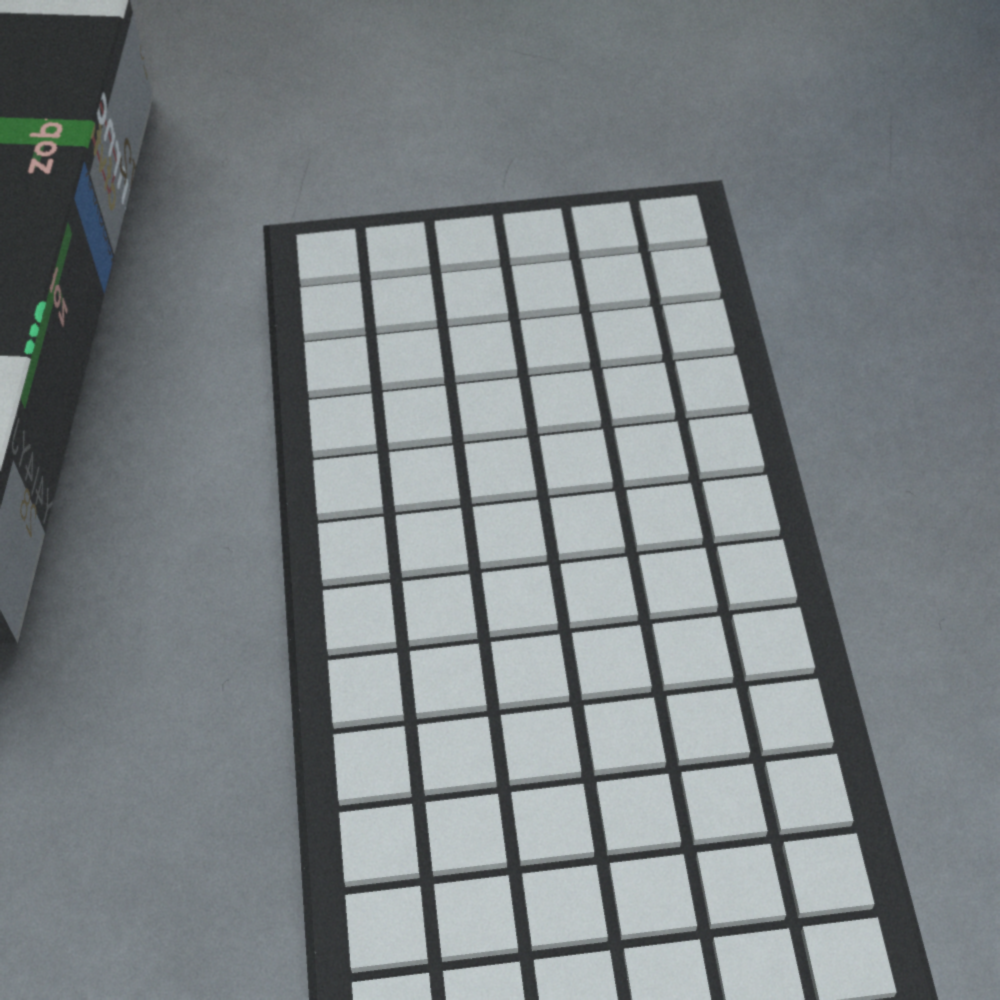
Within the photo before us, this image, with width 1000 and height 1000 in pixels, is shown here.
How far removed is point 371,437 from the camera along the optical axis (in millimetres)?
435

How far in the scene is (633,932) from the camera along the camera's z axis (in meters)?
0.36

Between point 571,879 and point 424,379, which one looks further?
point 424,379

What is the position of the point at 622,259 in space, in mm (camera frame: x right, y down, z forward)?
(33, -65, 466)

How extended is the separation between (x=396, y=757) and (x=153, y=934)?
0.07m

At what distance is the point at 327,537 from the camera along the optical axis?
0.42 meters

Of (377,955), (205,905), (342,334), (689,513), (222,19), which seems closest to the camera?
(377,955)

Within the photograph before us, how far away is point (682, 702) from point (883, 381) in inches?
4.81

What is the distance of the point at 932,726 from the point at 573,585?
0.298 ft

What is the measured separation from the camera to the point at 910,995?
0.36 m

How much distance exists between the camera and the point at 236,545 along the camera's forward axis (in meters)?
0.44

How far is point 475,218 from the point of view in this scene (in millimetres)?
476

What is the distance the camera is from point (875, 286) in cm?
48.2

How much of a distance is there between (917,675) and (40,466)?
0.22 m

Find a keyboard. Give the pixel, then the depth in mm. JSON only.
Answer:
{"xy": [564, 620], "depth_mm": 408}

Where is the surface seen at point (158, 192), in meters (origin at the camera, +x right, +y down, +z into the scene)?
(-0.100, -0.090, 0.506)

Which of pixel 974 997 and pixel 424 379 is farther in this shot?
pixel 424 379

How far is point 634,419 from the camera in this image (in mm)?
438
